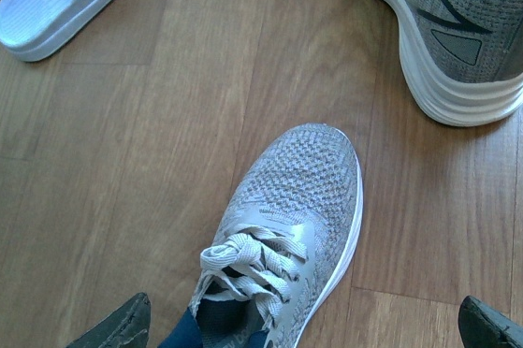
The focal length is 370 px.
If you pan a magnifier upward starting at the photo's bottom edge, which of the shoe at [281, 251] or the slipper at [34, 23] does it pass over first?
The shoe.
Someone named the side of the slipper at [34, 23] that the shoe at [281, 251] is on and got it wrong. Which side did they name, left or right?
Left.
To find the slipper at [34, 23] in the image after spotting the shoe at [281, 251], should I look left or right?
Left.
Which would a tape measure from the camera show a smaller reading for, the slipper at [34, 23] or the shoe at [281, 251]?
The shoe.
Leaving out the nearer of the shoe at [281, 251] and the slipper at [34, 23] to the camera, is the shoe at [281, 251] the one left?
No.
